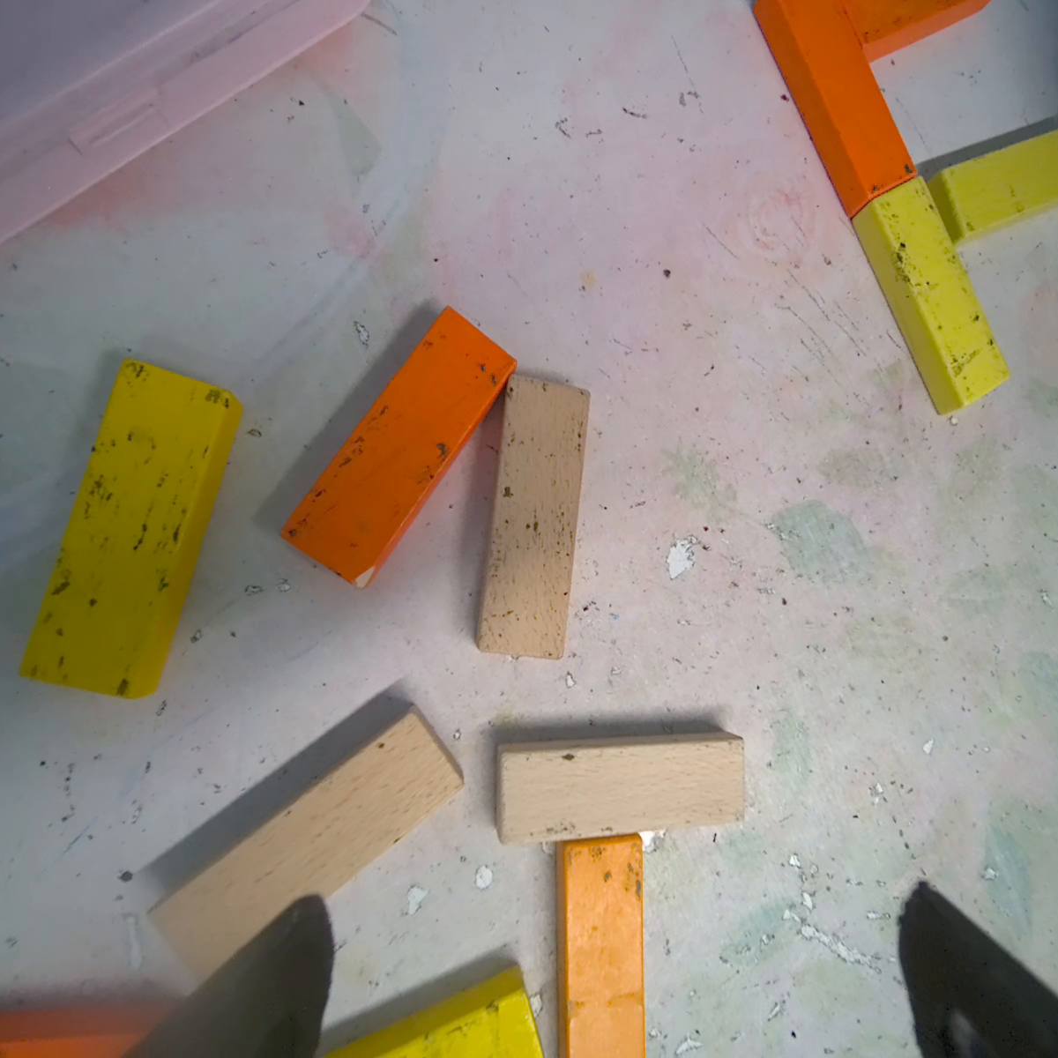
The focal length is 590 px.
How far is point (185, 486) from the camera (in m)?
0.174
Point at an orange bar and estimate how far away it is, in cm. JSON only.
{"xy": [824, 90], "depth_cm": 23.6}
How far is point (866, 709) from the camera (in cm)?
24.8
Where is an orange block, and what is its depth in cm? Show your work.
Position in the image: (372, 490)
Edge pixels: (320, 562), (485, 336)
Apparent span = √((485 − 320)² + (562 − 336)²) = 280 px
Actual span ≈ 8.6 cm
Distance from the camera = focal length × actual span ÷ apparent span = 590 × 8.6 ÷ 280 = 18.1 cm
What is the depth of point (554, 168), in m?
0.220
